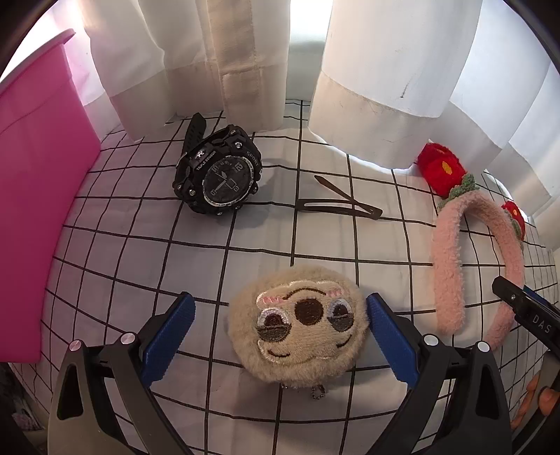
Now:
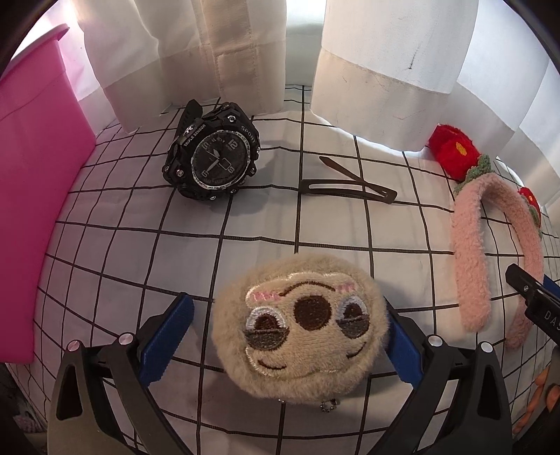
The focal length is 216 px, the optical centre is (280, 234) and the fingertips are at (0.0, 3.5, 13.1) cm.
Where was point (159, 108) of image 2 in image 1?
[164, 118]
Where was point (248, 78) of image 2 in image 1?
[251, 98]
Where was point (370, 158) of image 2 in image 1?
[360, 176]
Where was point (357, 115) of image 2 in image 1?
[351, 138]
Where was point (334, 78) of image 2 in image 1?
[332, 102]
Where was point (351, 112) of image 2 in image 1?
[345, 135]
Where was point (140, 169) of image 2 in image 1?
[148, 180]
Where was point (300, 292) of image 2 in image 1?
[298, 296]
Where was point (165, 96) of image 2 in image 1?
[170, 107]
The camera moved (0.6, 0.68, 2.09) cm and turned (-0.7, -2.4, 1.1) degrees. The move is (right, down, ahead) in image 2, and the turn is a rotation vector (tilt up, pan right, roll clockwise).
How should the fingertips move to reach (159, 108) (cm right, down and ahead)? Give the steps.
Same point in image 1: (164, 118)
Lens distortion: too large to triangulate
Depth ≈ 19.2 cm
Right of the camera ≈ -14.2 cm
Down from the camera ≈ -14.9 cm
Offset = (right, down, depth) − fingertips = (-14.2, -14.9, 19.2) − (0.0, 3.5, 13.1) = (-14.2, -18.4, 6.1) cm
Would closing now pinch that exact spot? no
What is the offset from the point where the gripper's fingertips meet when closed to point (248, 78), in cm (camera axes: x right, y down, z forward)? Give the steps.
Same point in image 1: (251, 98)
Lens distortion: too large to triangulate
Depth ≈ 14.5 cm
Right of the camera ≈ -2.7 cm
Down from the camera ≈ -13.2 cm
Offset = (right, down, depth) − fingertips = (-2.7, -13.2, 14.5) − (0.0, 3.5, 13.1) = (-2.7, -16.7, 1.4) cm
Would closing now pinch that exact spot? no
